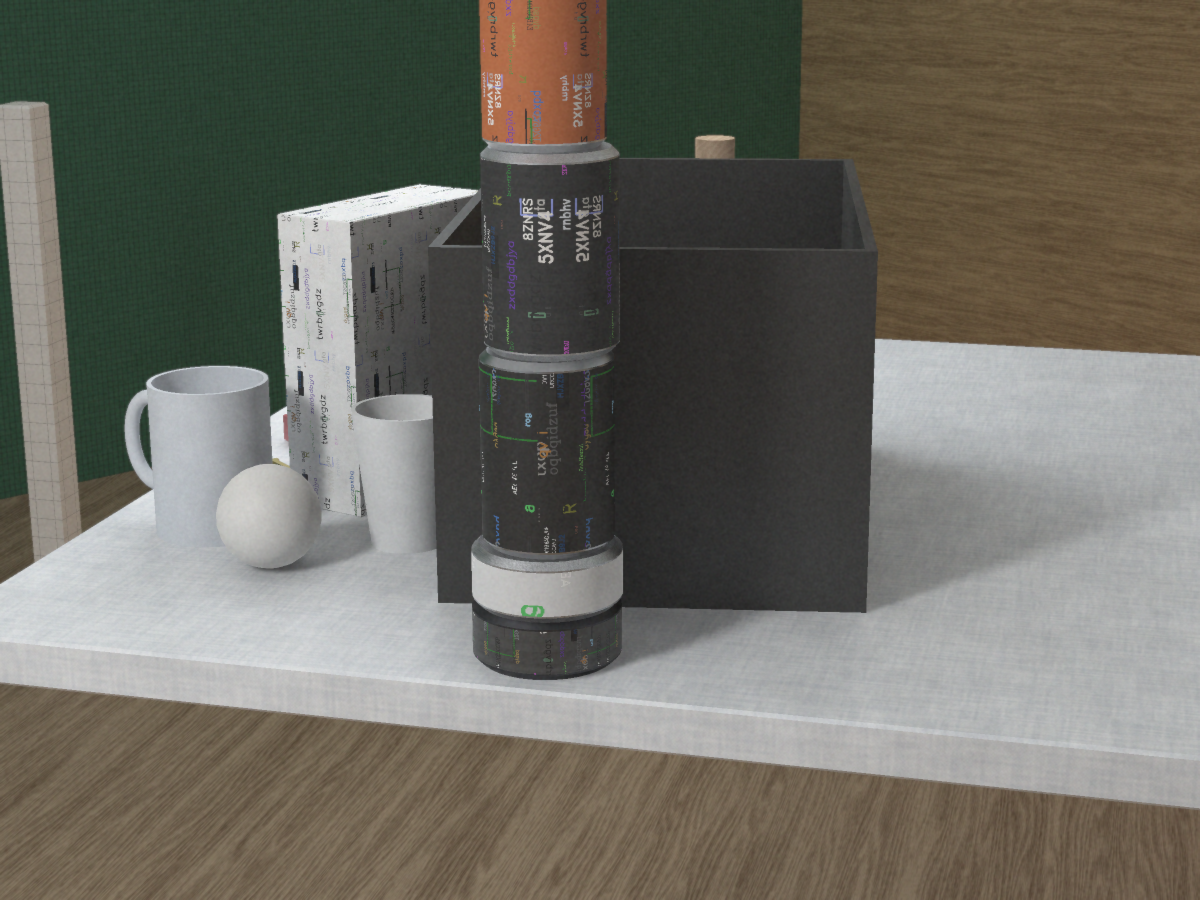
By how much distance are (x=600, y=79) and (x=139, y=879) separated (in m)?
1.782

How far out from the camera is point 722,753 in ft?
3.621

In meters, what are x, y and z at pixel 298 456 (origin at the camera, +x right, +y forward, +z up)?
(-0.211, 1.440, -0.005)

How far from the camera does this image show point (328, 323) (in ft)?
4.580

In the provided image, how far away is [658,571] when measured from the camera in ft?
4.069

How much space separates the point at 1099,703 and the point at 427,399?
0.499 m

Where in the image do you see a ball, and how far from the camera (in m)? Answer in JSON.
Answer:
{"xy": [268, 516], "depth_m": 1.283}

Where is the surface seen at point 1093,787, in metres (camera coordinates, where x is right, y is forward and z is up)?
(0.253, 1.055, -0.173)

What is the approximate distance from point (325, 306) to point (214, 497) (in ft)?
0.495

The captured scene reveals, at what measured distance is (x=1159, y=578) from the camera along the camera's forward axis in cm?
129.4

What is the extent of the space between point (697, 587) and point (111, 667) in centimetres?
34.8

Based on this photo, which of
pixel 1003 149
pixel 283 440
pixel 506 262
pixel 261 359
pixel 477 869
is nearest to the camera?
pixel 506 262

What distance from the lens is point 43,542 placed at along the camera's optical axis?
3.181 m

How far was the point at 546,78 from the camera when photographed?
1.051m

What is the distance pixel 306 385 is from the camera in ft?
4.660

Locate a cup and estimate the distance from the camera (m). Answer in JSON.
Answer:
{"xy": [397, 470], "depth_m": 1.324}

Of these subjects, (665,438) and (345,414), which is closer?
(665,438)

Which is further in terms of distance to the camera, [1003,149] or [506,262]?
[1003,149]

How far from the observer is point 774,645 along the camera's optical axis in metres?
1.186
